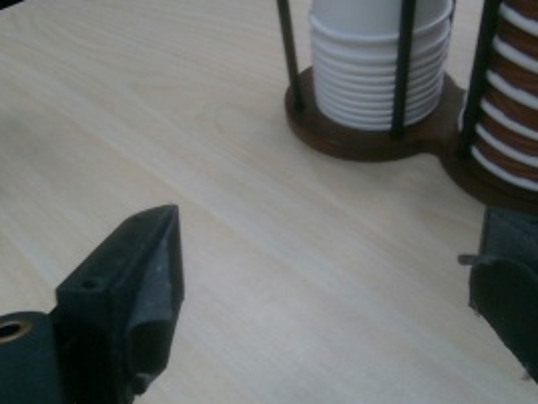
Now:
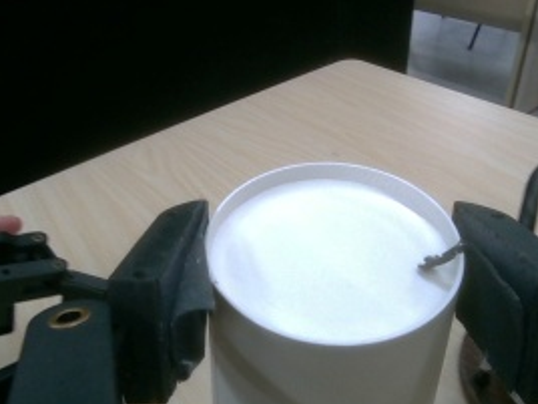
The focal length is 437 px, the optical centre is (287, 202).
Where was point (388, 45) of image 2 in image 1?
out of view
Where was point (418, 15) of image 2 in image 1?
out of view
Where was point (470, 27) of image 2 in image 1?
out of view
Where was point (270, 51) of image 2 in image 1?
out of view
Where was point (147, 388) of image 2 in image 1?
on the gripper
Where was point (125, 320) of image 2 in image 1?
on the gripper
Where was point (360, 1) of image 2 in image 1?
out of view
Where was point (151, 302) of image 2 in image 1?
on the gripper
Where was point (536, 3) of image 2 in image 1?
out of view
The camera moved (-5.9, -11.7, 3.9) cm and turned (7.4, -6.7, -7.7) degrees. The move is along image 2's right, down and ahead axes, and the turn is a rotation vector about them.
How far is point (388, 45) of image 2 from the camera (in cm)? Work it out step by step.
In image 1: out of view, so can't triangulate
Estimated depth ≈ 135.9 cm
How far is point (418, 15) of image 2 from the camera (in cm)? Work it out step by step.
In image 1: out of view, so can't triangulate
Estimated depth ≈ 296.5 cm
